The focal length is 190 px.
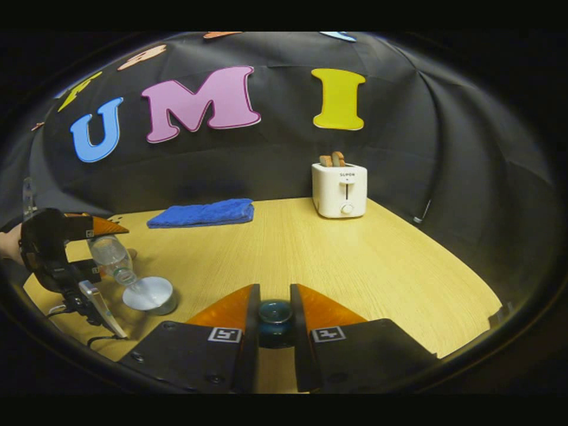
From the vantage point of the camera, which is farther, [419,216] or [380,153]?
[419,216]

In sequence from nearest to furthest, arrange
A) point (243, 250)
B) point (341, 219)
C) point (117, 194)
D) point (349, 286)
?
point (349, 286), point (243, 250), point (341, 219), point (117, 194)

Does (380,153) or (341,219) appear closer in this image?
(341,219)

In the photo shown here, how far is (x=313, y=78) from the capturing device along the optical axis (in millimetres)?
437

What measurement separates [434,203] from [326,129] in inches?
21.06

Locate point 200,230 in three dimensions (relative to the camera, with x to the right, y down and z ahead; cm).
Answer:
(-24.2, 5.7, 51.0)

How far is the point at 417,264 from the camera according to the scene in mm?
274

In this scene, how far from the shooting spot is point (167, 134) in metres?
0.479

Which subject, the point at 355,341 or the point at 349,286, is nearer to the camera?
the point at 355,341

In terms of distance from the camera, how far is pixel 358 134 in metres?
0.552

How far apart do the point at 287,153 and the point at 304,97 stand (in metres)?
0.218

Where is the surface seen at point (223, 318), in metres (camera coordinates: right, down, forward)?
(-0.034, 0.067, 0.088)

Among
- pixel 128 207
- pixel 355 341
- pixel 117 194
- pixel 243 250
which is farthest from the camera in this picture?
pixel 128 207

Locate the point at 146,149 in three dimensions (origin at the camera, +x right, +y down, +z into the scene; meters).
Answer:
(-0.474, -0.258, 0.494)

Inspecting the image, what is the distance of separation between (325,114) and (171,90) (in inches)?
19.72

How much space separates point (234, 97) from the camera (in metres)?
0.452

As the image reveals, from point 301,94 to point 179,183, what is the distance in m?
0.539

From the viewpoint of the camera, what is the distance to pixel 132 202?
0.611 meters

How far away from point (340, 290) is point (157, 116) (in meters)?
0.717

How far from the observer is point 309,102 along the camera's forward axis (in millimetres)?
486

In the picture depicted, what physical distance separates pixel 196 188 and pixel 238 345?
661 mm

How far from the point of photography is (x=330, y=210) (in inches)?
19.47

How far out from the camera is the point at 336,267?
1.014 feet
